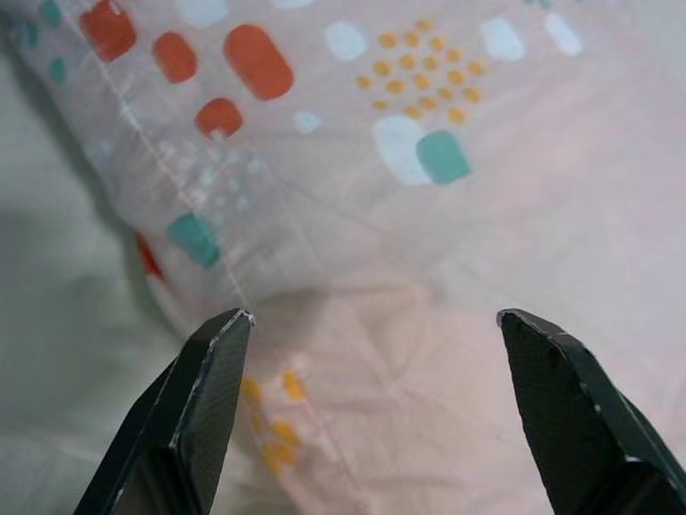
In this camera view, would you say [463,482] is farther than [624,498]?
Yes

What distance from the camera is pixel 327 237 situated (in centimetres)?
17.2

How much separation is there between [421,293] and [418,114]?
0.079 meters

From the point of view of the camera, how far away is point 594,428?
0.233 feet

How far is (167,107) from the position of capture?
18.2 centimetres

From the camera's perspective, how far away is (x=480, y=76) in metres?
0.202

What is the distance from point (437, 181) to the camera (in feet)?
0.614

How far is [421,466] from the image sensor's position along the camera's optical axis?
17.1cm

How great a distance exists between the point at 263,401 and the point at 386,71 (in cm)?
14.8

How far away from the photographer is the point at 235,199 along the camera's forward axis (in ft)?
0.572

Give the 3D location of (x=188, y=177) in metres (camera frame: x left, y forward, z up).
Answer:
(0.064, 0.176, 0.032)

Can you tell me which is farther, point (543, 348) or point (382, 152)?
point (382, 152)

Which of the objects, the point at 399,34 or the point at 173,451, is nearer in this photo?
the point at 173,451

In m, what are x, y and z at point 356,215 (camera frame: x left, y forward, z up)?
(-0.004, 0.176, 0.017)

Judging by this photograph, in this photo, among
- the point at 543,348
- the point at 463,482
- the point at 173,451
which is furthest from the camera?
the point at 463,482

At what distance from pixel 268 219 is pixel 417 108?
0.082m

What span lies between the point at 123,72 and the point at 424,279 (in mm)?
153

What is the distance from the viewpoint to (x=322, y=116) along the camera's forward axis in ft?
0.602

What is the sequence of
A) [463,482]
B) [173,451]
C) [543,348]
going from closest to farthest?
[173,451] → [543,348] → [463,482]

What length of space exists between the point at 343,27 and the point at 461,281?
4.74 inches

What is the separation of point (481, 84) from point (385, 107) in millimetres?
49

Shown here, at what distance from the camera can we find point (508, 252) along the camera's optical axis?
187mm

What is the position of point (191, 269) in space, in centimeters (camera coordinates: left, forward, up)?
(6.2, 17.5, -0.5)
